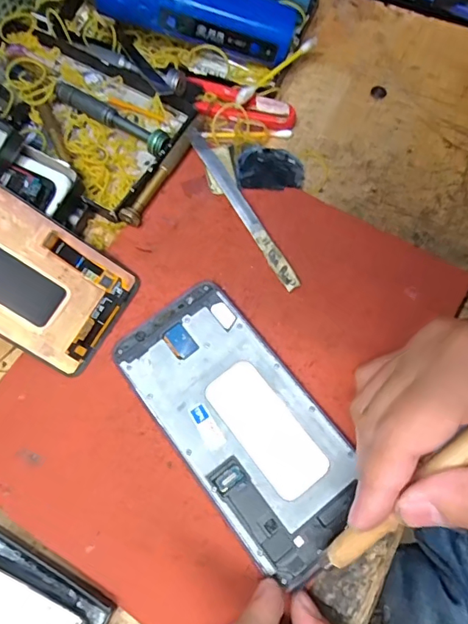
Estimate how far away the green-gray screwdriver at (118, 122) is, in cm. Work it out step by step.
Opposite edges: (56, 84), (166, 148)
Real span parallel to the image plane ~ 8.6 cm
Span in pixels = sqrt((166 - 56)**2 + (148 - 84)**2) = 127 px
Focal length ~ 480 px
Distance = focal length * real span / span in pixels = 480 * 8.6 / 127 = 32.5 cm
